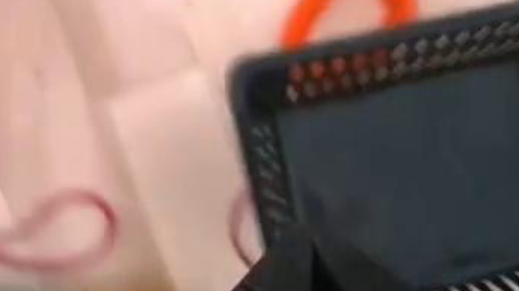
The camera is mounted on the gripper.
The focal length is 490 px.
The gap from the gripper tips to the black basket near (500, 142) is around 13.0 centimetres.
